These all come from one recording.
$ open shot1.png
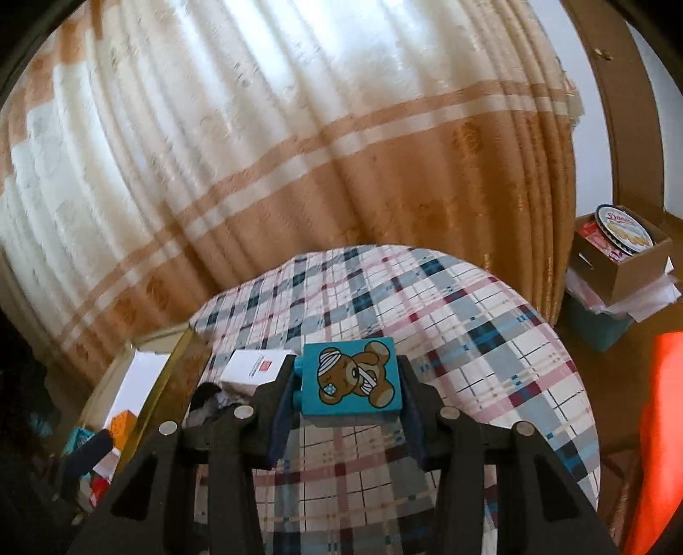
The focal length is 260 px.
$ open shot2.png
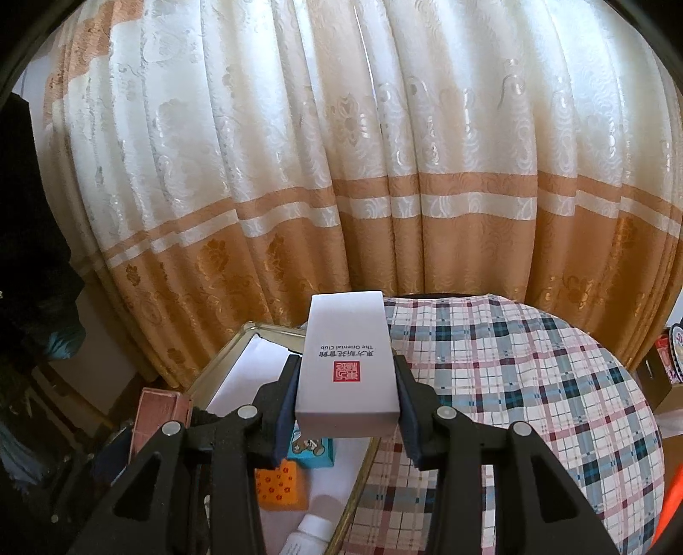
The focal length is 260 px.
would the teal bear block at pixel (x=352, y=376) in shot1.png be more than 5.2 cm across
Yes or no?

no

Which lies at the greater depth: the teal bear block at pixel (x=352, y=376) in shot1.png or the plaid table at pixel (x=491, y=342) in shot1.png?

The plaid table lies farther out.

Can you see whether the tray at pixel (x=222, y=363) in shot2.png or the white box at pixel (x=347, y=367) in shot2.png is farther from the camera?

That would be the tray.

